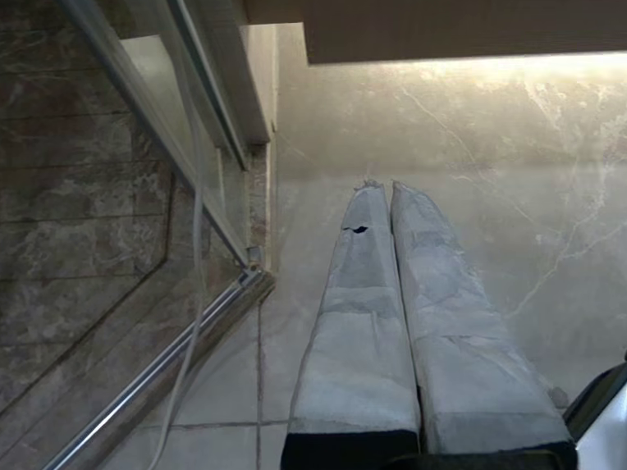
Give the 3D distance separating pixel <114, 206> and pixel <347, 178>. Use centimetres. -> 31.6
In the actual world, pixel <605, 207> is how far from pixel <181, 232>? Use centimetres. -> 57.0
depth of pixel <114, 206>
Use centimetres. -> 71.5
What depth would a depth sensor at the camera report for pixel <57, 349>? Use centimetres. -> 64.6
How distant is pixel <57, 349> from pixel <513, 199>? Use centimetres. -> 61.3
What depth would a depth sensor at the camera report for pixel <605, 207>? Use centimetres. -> 69.3
